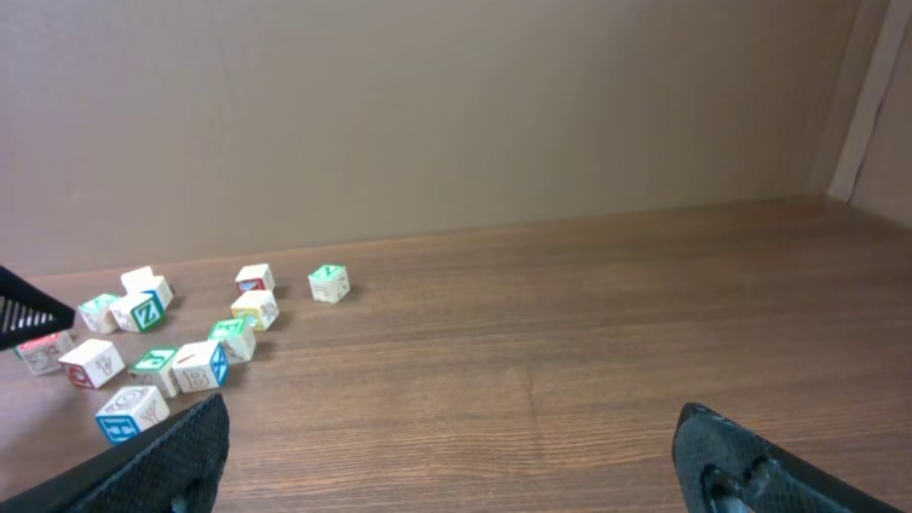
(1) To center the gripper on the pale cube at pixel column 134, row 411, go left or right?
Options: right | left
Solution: left
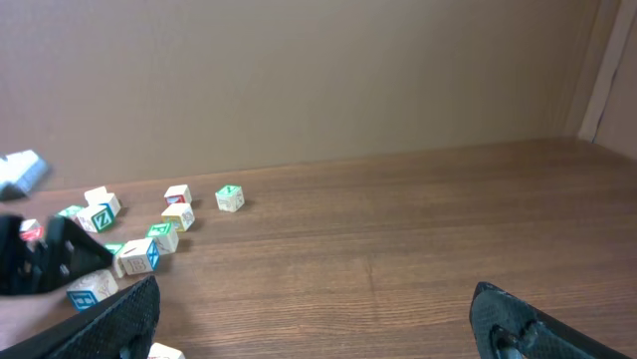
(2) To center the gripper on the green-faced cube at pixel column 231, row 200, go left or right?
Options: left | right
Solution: left
